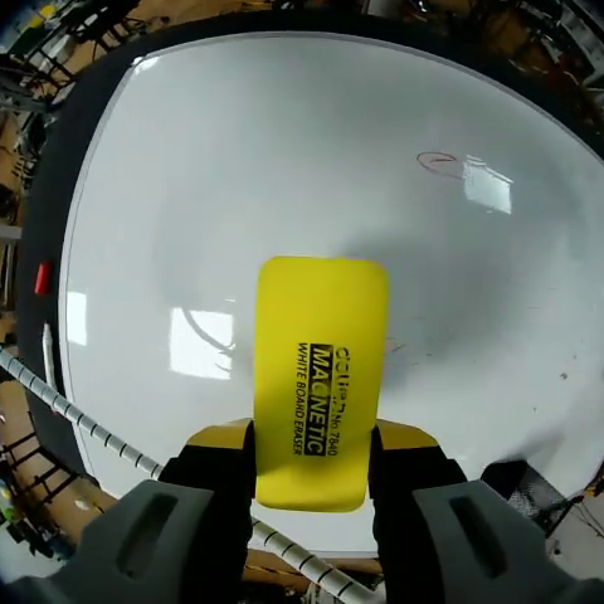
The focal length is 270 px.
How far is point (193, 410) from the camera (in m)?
0.196
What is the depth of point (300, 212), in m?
0.184
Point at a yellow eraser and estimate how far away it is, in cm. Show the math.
Position in the image: (321, 307)
Edges: (254, 381), (378, 387)
Span in pixels = √((378 − 254)² + (387 − 381)²) = 124 px
Actual span ≈ 4.3 cm
Depth = focal length × actual span / span in pixels = 270 × 4.3 / 124 = 9.4 cm
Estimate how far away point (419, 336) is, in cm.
18.8
